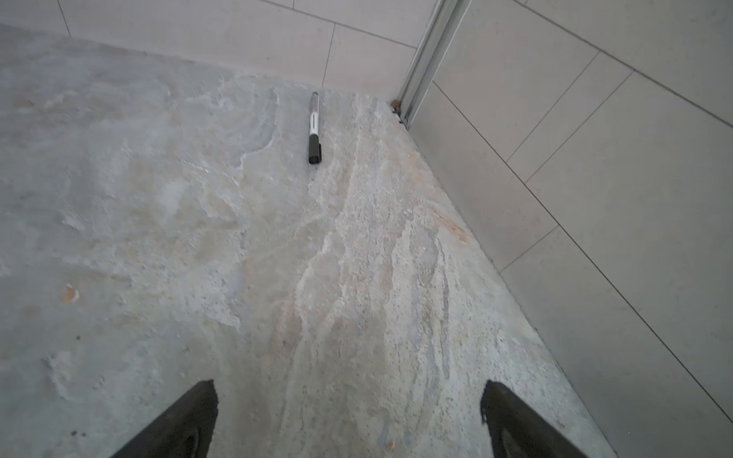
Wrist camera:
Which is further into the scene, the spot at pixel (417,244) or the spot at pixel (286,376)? spot at pixel (417,244)
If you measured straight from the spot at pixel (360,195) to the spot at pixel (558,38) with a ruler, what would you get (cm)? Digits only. 24.5
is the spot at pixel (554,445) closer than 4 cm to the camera no
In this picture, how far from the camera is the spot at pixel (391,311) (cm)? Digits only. 20.6
